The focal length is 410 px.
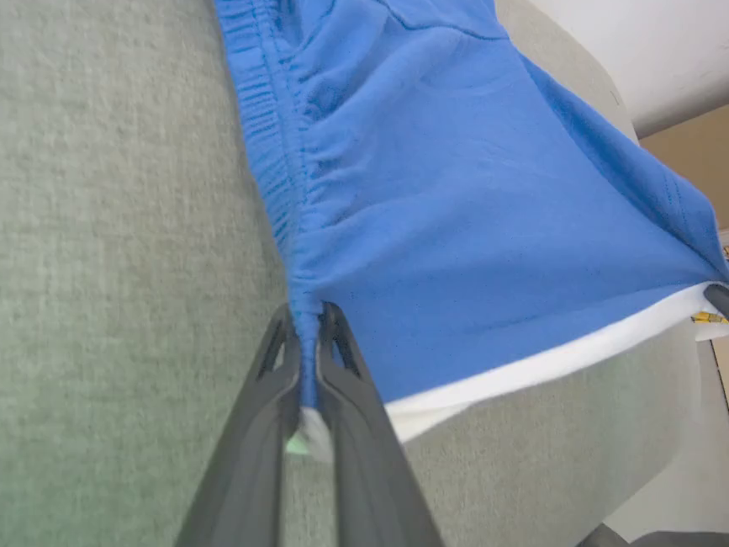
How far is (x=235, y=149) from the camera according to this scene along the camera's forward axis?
0.426 ft

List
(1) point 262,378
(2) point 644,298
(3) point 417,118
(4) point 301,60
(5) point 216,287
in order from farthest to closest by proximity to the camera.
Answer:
1. (2) point 644,298
2. (3) point 417,118
3. (4) point 301,60
4. (5) point 216,287
5. (1) point 262,378

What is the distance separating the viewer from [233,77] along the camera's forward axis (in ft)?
0.433

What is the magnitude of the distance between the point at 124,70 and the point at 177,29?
26 mm

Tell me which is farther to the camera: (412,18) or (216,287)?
(412,18)

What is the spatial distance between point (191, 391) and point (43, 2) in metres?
0.116

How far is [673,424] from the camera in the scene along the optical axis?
1.201 feet

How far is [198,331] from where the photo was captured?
0.115 m

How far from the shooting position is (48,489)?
89 millimetres

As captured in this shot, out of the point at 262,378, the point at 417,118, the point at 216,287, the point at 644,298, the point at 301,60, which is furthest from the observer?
the point at 644,298

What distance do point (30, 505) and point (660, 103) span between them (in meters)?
1.168

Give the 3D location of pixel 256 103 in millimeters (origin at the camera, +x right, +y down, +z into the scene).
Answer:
(-36, -56, 132)

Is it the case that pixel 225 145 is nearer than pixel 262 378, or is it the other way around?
pixel 262 378

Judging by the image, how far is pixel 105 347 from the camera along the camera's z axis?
9.9cm

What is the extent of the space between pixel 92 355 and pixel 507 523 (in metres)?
0.191

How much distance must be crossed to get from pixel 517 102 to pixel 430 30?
6.8 centimetres

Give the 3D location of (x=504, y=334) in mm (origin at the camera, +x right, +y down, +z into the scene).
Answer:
(53, 23, 166)

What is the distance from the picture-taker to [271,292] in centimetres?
13.1

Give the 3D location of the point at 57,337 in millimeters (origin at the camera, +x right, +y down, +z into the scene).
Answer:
(-73, 16, 92)

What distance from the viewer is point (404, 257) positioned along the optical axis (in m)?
0.149

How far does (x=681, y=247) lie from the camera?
0.813ft

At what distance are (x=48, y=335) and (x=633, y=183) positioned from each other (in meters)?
0.287
